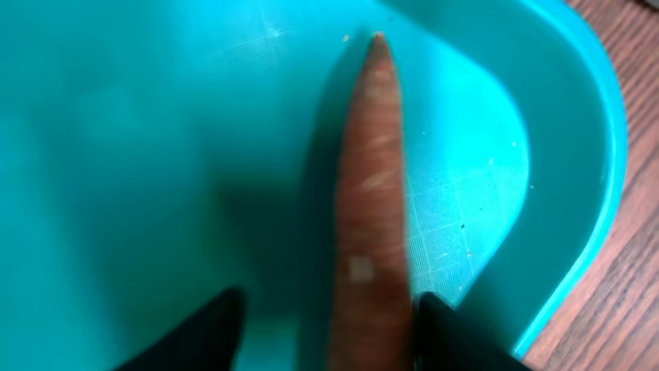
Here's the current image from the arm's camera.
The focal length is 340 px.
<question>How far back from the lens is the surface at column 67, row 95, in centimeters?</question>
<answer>about 7.8 cm</answer>
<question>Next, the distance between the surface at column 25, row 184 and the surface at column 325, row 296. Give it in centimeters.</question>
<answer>about 8.3 cm</answer>
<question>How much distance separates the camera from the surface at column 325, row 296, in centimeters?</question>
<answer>about 9.8 cm</answer>
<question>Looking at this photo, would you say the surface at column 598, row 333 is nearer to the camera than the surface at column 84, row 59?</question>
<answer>no</answer>
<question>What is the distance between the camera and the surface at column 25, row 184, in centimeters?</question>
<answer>about 8.3 cm</answer>
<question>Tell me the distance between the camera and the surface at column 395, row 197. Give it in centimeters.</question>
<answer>about 8.1 cm</answer>
